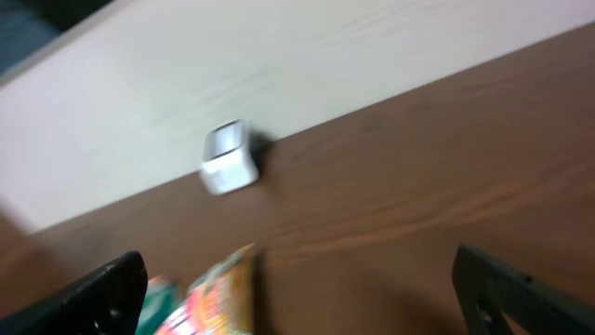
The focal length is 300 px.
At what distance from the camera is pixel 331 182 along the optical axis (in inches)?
16.72

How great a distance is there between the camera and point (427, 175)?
13.75 inches

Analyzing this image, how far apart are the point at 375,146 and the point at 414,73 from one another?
18.1cm

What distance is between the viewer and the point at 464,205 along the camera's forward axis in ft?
0.959

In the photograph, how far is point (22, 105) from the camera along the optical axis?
2.267 ft

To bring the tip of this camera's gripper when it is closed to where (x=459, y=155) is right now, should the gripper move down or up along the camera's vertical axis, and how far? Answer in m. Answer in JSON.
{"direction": "up", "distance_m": 0.047}

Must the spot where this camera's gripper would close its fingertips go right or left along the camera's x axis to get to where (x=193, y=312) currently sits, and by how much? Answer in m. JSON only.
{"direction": "left", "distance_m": 0.092}

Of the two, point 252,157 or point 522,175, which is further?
point 252,157

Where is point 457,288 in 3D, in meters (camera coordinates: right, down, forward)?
(0.051, 0.038, 0.093)

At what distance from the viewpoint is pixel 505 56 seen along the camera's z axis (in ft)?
1.598

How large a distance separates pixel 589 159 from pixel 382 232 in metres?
0.196

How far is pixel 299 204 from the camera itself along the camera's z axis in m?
0.418

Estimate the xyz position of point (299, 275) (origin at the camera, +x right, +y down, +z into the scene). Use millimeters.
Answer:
(5, 115, 316)

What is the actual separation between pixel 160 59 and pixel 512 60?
2.016ft

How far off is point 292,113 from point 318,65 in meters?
0.107

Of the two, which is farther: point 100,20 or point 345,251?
point 100,20

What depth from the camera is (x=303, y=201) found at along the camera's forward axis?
41.9 cm

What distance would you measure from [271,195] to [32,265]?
2.079 feet

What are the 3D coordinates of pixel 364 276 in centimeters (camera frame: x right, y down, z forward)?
(6.5, 10.3, 28.0)

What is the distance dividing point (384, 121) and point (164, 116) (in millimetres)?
460

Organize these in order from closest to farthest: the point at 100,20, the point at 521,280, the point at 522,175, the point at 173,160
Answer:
the point at 521,280 < the point at 522,175 < the point at 100,20 < the point at 173,160

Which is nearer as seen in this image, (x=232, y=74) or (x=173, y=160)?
(x=232, y=74)

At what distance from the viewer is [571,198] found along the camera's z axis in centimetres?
25.0

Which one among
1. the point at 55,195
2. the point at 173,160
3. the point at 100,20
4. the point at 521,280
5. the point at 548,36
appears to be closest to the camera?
the point at 521,280

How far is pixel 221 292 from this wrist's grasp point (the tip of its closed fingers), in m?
0.219

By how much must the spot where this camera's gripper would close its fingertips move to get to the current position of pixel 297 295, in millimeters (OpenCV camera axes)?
(3, 93, 203)

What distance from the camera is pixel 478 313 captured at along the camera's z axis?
8.4 cm
